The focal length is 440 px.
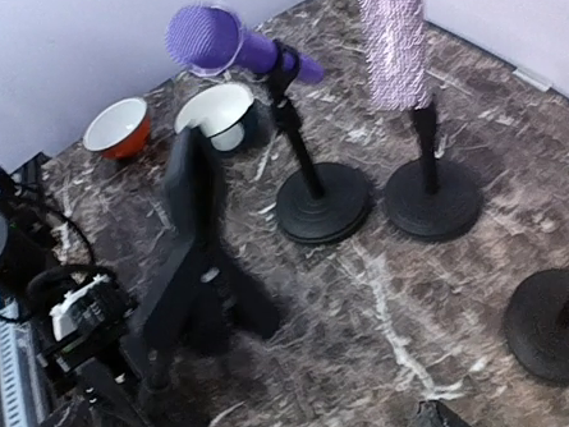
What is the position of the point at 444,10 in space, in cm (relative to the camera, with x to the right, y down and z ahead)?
(26.8, -32.9, 63.8)

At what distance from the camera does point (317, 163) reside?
20.69 inches

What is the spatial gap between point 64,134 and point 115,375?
0.646 meters

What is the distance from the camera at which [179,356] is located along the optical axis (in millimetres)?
441

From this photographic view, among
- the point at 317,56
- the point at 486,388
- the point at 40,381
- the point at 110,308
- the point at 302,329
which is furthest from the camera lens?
the point at 317,56

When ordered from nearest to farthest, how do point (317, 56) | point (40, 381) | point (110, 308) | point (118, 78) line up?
1. point (110, 308)
2. point (40, 381)
3. point (317, 56)
4. point (118, 78)

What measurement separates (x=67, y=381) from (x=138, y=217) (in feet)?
1.032

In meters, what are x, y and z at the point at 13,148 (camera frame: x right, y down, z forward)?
(-0.550, -0.131, 0.767)

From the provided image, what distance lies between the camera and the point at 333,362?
0.393 metres

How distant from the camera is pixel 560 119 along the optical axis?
47.0cm

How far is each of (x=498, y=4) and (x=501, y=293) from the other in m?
0.408

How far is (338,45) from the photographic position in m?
0.690

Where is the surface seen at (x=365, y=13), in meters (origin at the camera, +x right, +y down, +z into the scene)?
(0.050, -0.120, 0.243)

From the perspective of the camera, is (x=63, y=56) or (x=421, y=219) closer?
(x=421, y=219)

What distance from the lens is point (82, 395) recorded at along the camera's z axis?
1.016 feet

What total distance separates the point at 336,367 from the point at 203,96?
41.6 centimetres

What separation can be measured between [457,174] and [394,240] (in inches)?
4.01

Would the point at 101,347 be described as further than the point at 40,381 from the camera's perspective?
No

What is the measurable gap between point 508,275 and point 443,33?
0.432 metres

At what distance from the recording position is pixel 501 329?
36.1cm

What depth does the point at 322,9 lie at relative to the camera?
2.564ft

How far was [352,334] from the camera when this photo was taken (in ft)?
1.327

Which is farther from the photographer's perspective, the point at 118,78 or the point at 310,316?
the point at 118,78
